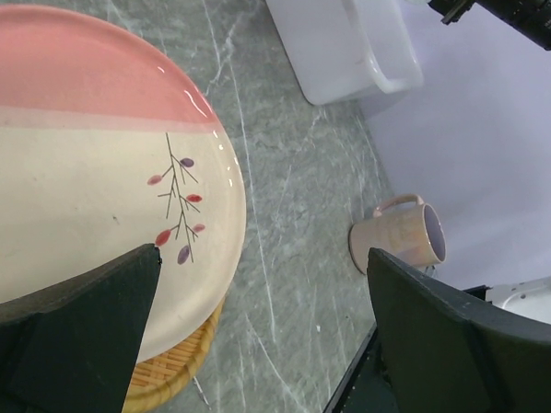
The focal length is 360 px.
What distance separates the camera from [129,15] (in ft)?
1.097

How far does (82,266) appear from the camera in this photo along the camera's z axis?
0.192 metres

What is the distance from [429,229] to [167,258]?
0.399 metres

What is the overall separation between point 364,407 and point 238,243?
0.312 m

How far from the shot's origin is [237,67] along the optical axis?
0.445 metres

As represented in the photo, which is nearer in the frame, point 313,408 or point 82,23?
point 82,23

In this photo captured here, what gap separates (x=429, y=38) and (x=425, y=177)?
0.278m

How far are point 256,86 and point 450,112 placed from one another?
0.448m

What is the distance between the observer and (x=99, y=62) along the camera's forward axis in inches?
8.89

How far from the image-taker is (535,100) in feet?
2.104

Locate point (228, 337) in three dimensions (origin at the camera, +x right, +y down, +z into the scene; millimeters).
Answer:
(-41, 117, 320)

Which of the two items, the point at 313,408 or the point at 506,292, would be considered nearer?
the point at 313,408

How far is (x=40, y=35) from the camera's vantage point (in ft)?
0.654

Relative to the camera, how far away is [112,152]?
22.1 centimetres

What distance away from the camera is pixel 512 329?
6.6 cm

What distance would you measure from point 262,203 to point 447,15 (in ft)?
0.957

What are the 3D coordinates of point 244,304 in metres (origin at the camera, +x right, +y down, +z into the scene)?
(-0.030, 0.094, 0.346)

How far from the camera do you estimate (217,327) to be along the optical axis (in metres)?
0.314

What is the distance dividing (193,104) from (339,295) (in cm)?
32.1

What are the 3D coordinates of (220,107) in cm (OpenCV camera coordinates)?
(-6.0, -11.0, 40.0)

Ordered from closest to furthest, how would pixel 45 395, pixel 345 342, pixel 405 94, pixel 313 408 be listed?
pixel 45 395, pixel 313 408, pixel 345 342, pixel 405 94

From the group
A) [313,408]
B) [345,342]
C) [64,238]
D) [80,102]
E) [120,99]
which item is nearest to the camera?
[64,238]

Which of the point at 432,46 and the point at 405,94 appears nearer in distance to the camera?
the point at 432,46
